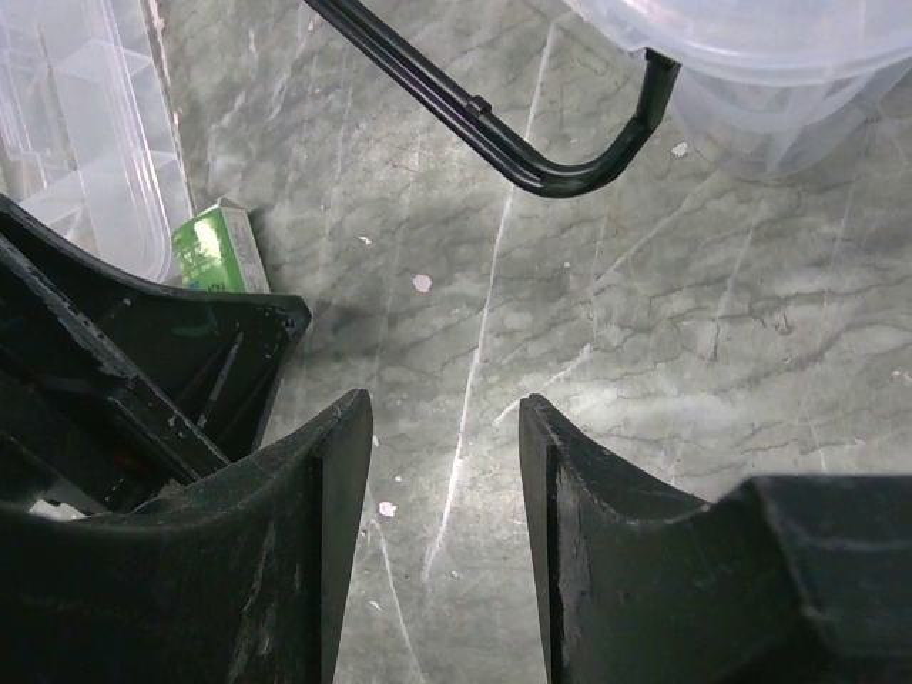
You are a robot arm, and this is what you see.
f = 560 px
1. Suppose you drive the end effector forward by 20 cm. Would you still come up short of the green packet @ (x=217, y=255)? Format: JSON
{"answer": false}
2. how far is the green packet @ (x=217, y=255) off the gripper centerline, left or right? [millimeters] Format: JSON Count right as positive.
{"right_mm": -100}
